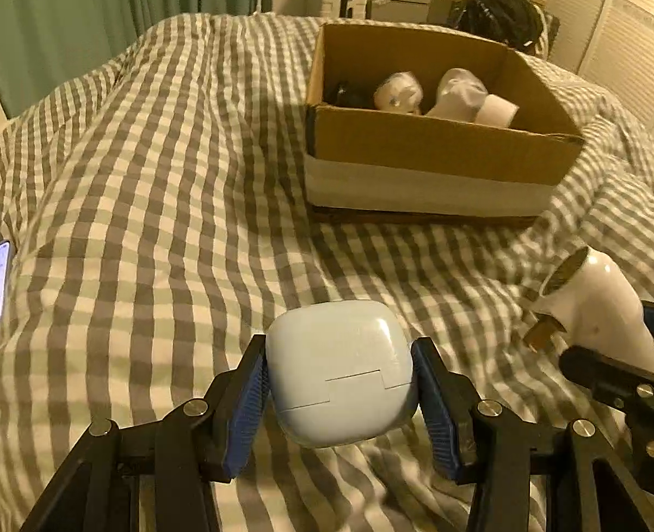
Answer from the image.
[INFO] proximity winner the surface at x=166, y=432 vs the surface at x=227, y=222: The surface at x=166, y=432.
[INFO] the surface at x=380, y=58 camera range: 311mm.
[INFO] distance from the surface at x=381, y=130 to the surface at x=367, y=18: 1986mm.
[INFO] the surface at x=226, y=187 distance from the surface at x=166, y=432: 199mm.
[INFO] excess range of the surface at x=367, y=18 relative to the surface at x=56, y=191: 1454mm.
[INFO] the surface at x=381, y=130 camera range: 196mm.
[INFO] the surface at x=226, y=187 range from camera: 237mm.
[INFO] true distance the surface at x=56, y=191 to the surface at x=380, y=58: 327mm.
